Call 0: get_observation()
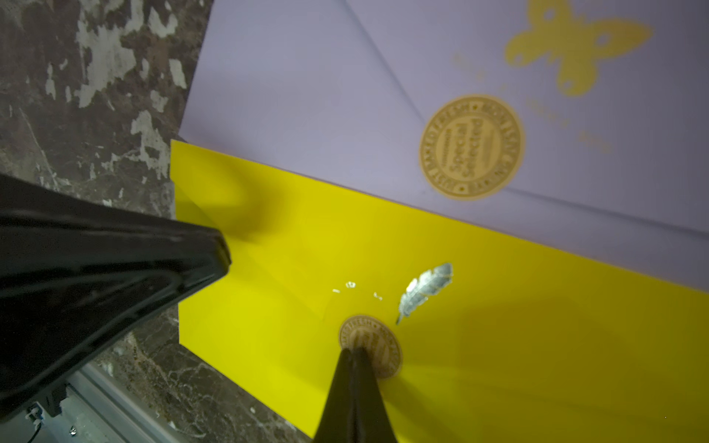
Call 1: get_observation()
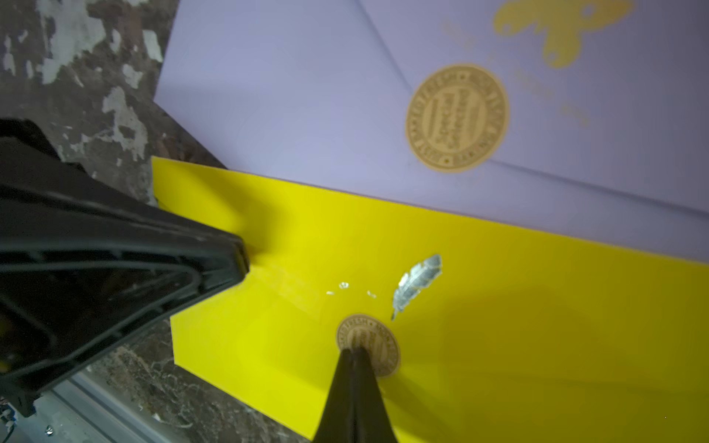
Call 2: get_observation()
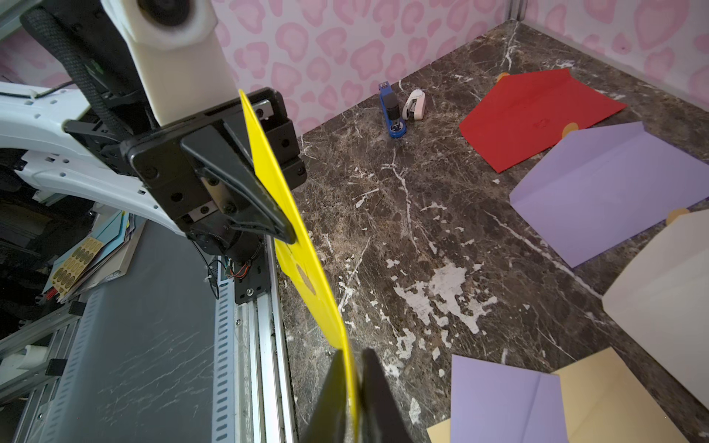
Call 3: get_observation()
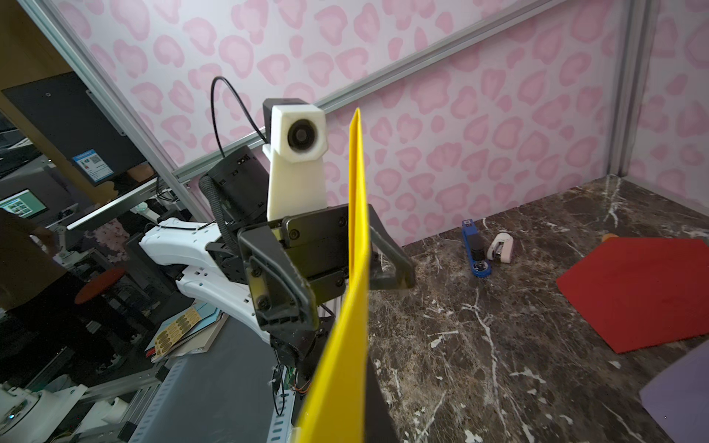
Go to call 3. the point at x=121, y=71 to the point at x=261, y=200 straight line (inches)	23
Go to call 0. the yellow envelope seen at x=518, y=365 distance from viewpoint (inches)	3
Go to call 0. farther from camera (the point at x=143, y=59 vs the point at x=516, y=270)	point at x=143, y=59
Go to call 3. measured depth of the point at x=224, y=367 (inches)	24
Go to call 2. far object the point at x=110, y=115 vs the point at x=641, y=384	point at x=641, y=384
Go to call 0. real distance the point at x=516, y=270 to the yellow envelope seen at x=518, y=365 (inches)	1
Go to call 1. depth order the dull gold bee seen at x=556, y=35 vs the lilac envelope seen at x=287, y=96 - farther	lilac envelope
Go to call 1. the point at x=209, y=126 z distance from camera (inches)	4
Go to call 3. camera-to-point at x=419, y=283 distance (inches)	22
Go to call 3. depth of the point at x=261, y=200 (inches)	10
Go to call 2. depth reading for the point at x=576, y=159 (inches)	15
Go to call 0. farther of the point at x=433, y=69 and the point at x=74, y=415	point at x=74, y=415
